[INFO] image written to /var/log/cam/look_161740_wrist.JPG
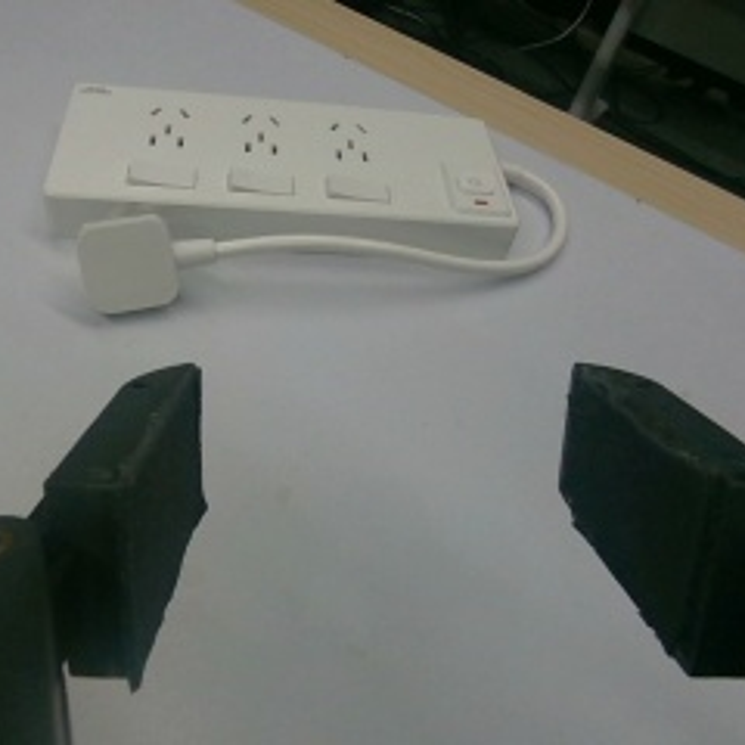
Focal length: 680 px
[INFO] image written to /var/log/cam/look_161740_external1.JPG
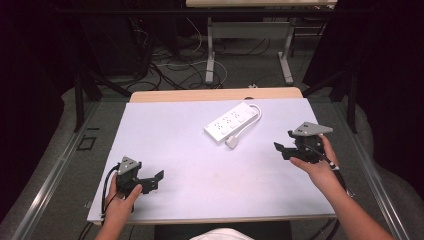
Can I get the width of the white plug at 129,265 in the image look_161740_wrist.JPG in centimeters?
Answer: Approx. 3.6 centimeters
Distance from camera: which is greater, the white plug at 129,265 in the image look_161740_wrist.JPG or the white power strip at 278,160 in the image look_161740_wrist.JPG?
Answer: The white power strip
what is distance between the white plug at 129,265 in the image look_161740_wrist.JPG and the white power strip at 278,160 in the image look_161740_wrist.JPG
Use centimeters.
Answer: Approx. 9.6 centimeters
